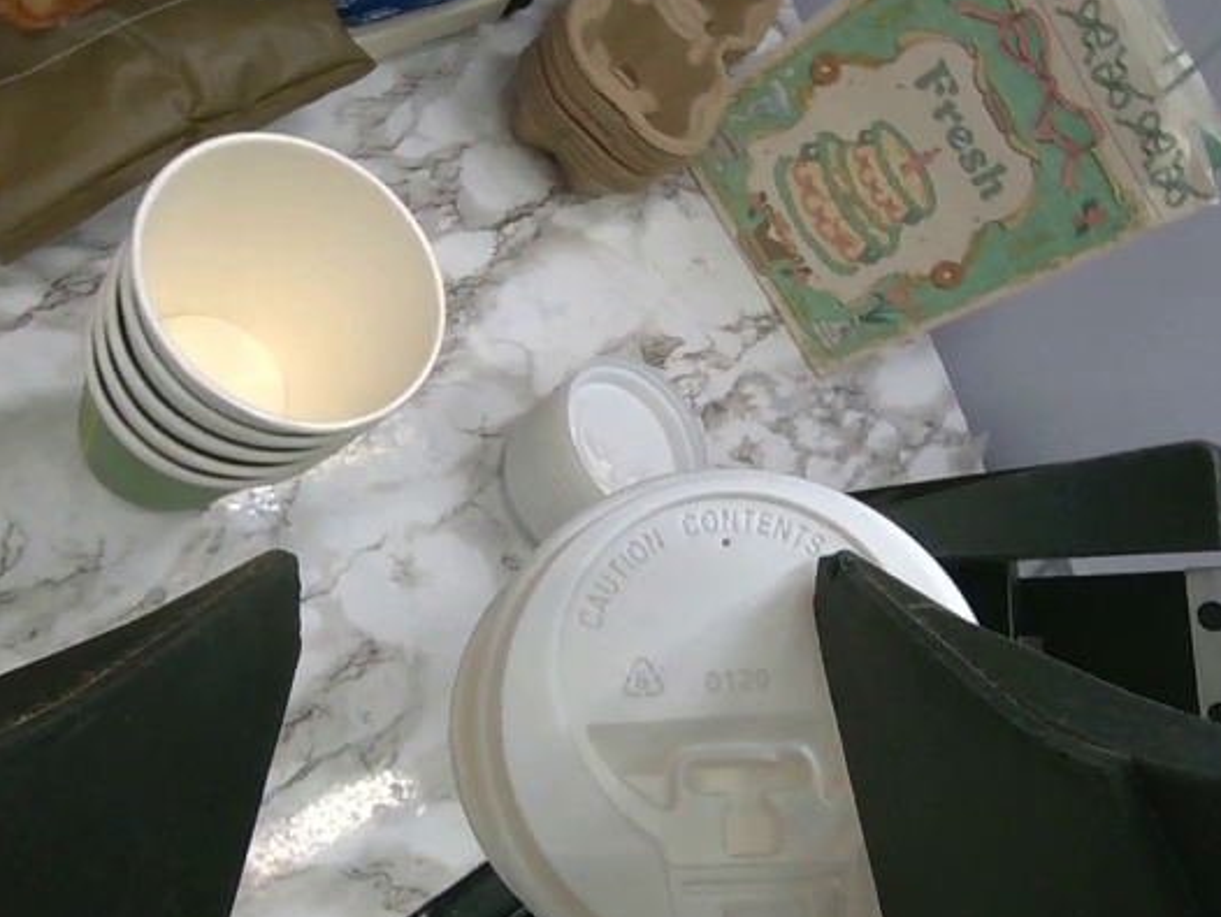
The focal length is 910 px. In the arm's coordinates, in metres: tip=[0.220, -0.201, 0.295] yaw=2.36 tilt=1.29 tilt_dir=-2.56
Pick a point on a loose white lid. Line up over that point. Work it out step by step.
Loose white lid: pixel (648, 690)
Going straight down, the gripper lands at: (505, 588)
Gap right in the picture ≈ 0.021 m
Gap up in the picture ≈ -0.017 m
Picture right, in the arm's axes = (cos(yaw), sin(yaw)) = (cos(2.36), sin(2.36)) = (-0.710, 0.704)
Picture up, in the arm's axes = (-sin(yaw), cos(yaw)) = (-0.704, -0.710)
Move = gap right × picture right + gap up × picture up = 0.021 × (-0.710, 0.704) + (-0.017) × (-0.704, -0.710) = (-0.003, 0.027) m
Goal = tip + move = (0.220, -0.201) + (-0.003, 0.027) = (0.217, -0.174) m
Distance to move = √((-0.003)² + 0.027²) = 0.027 m
Lined up before the move (within 0.02 m)? 0.027 ≥ 0.02, so no
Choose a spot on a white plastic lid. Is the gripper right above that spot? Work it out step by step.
White plastic lid: pixel (695, 725)
Going straight down, the gripper lands at: (505, 588)
Gap right in the picture ≈ 0.027 m
Gap up in the picture ≈ -0.023 m
Picture right, in the arm's axes = (cos(yaw), sin(yaw)) = (cos(2.36), sin(2.36)) = (-0.710, 0.704)
Picture up, in the arm's axes = (-sin(yaw), cos(yaw)) = (-0.704, -0.710)
Move = gap right × picture right + gap up × picture up = 0.027 × (-0.710, 0.704) + (-0.023) × (-0.704, -0.710) = (-0.003, 0.035) m
Goal = tip + move = (0.220, -0.201) + (-0.003, 0.035) = (0.217, -0.166) m
Distance to move = √((-0.003)² + 0.035²) = 0.035 m
Lined up (within 0.02 m)? 0.035 ≥ 0.02, so no
